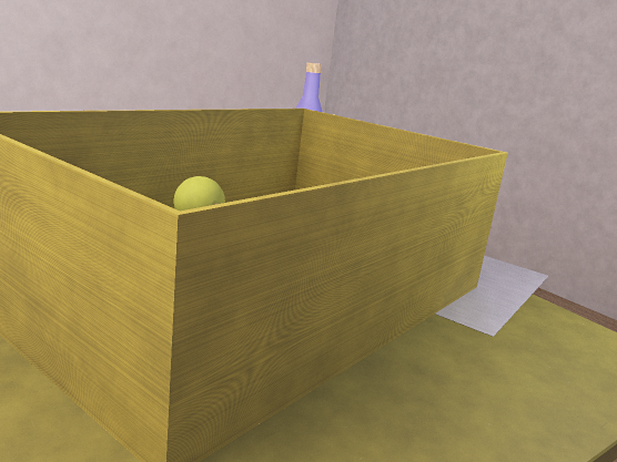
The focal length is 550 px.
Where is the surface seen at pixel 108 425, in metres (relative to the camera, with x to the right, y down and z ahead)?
(-0.171, 0.167, 0.479)

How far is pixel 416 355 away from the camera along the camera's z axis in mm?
664

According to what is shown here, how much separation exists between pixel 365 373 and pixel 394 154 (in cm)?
43.7

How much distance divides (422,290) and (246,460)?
338mm

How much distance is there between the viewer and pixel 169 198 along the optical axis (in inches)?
33.71

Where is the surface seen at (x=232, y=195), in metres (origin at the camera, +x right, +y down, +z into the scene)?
(-0.131, -0.062, 0.960)

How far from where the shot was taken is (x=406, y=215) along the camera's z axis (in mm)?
620

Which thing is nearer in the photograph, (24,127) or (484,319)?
(24,127)

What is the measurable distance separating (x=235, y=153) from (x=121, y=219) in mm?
542

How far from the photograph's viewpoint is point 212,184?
2.461 feet

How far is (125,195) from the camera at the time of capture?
40.0 centimetres

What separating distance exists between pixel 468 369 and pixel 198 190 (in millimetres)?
408

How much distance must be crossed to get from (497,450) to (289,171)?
66.4 centimetres

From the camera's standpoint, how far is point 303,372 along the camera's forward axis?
0.547 metres

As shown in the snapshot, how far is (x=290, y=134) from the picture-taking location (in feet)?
3.375

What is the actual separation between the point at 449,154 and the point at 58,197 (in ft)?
1.962

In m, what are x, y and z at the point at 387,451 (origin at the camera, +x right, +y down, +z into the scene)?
(0.071, 0.198, 0.498)

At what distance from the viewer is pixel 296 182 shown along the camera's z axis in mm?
1082

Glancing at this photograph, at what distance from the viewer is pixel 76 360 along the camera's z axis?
0.496 m
